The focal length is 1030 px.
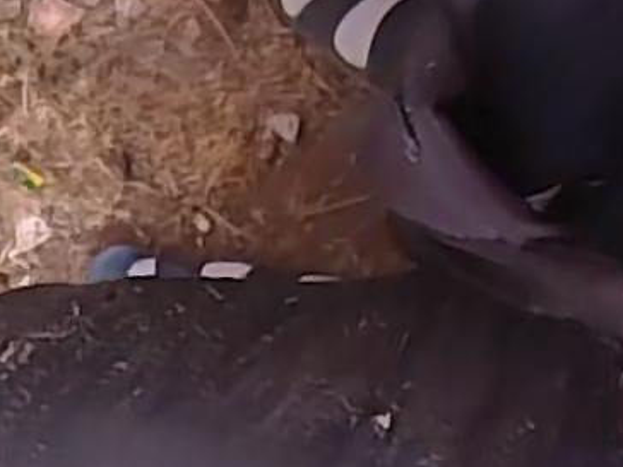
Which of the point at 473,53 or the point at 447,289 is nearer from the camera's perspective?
the point at 473,53

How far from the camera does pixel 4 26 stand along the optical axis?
77.0 cm

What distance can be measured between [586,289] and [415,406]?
95mm

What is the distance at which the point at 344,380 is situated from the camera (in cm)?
38.0

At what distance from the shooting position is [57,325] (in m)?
0.377

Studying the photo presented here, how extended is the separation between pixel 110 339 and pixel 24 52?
0.459 metres

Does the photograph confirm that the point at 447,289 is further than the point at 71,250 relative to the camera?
No

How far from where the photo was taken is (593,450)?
38.5 centimetres

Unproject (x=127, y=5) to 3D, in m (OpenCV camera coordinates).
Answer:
(-0.145, -0.179, 0.797)

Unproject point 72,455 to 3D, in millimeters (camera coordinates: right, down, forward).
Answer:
(-81, 76, 346)

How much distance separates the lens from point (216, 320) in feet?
1.291

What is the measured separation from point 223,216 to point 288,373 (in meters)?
0.415

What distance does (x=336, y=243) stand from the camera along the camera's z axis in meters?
0.785

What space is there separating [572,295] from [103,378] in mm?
161

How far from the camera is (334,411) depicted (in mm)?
371

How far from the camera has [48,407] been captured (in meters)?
0.354

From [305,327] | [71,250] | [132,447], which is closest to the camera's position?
[132,447]

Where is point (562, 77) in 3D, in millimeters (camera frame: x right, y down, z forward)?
(87, -55, 376)

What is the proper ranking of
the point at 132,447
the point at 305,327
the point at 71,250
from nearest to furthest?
the point at 132,447, the point at 305,327, the point at 71,250

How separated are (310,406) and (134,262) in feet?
1.326

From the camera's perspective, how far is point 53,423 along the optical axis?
0.351 metres

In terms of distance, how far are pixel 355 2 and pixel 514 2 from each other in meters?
0.456
